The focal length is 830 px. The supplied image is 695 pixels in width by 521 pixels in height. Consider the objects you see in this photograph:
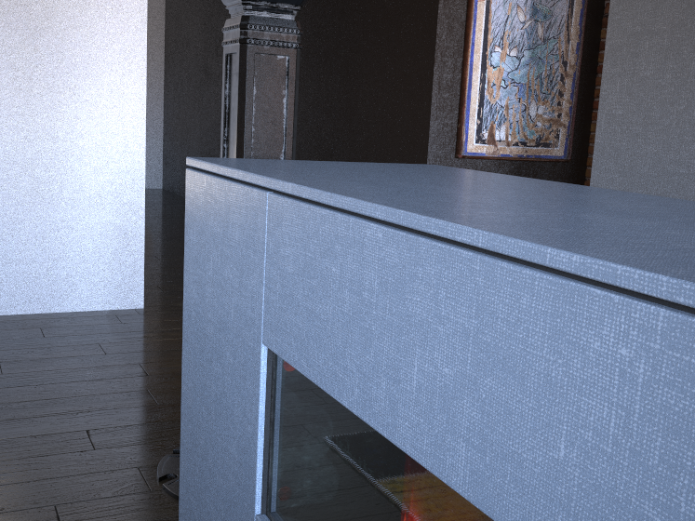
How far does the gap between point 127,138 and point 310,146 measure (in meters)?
2.24

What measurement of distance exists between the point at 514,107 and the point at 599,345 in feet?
13.4

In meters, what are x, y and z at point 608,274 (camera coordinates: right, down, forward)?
(0.20, 0.01, 0.64)

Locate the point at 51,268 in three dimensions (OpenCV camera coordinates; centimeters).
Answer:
(-132, 4, 369)

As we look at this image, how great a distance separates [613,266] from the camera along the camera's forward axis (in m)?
0.63

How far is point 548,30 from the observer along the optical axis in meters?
4.57

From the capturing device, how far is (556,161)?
4774mm

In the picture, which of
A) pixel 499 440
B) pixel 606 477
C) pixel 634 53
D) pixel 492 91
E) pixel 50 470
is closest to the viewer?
pixel 606 477

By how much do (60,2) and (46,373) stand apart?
64.0 inches

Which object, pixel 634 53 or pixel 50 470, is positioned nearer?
pixel 50 470

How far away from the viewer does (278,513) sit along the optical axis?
4.40ft

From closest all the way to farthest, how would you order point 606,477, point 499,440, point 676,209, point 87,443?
point 606,477, point 499,440, point 676,209, point 87,443

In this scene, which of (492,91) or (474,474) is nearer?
(474,474)

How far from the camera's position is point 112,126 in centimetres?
369

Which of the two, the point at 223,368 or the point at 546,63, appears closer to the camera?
the point at 223,368

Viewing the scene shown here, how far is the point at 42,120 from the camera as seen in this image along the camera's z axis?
3563mm

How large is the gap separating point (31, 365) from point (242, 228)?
188 centimetres

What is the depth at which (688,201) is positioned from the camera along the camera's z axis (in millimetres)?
1288

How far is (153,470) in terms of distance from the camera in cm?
216

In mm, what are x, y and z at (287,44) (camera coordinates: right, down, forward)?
(-142, -509, 1948)

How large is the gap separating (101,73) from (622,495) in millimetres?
3422

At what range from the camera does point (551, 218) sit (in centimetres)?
93

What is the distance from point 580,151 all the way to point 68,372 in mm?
3255
